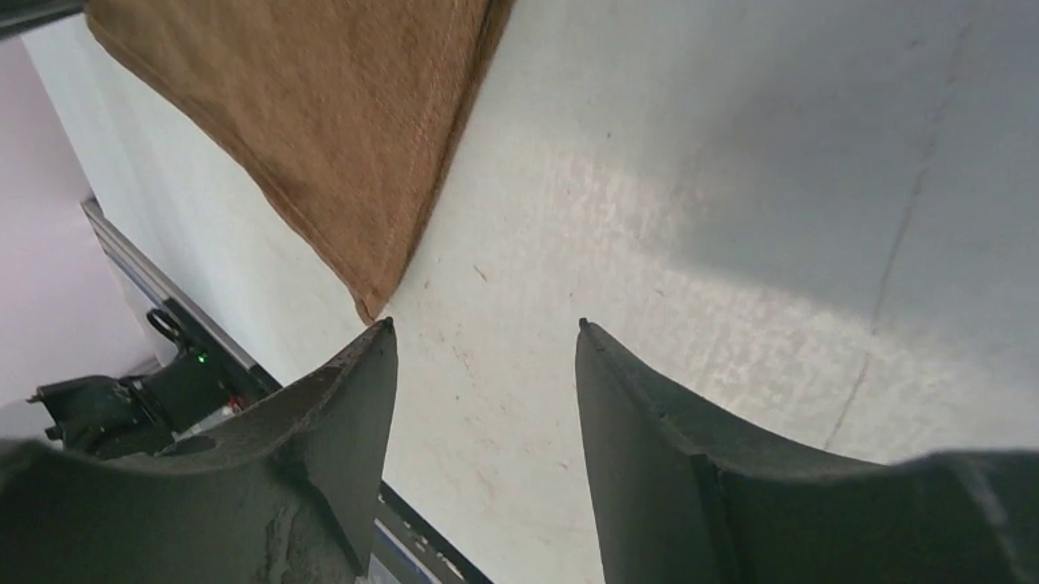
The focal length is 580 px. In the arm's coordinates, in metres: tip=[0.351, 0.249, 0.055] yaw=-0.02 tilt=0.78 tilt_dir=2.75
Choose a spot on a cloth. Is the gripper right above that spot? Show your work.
Cloth: pixel (314, 46)
Spot straight below the gripper: (577, 261)
Error right in the picture ≈ -0.118 m
Error up in the picture ≈ 0.042 m
Picture right, in the arm's axes = (cos(yaw), sin(yaw)) = (cos(-0.02), sin(-0.02)) = (1.000, -0.020)
Picture up, in the arm's axes = (-sin(yaw), cos(yaw)) = (0.020, 1.000)
Move = error right * picture right + error up * picture up = -0.118 * (1.000, -0.020) + 0.042 * (0.020, 1.000) = (-0.117, 0.044) m
Goal = tip + move = (0.351, 0.249) + (-0.117, 0.044) = (0.234, 0.293) m
Length of the move = sqrt((-0.117)^2 + 0.044^2) = 0.125 m
Lined up (within 0.02 m)? 0.125 >= 0.02, so no
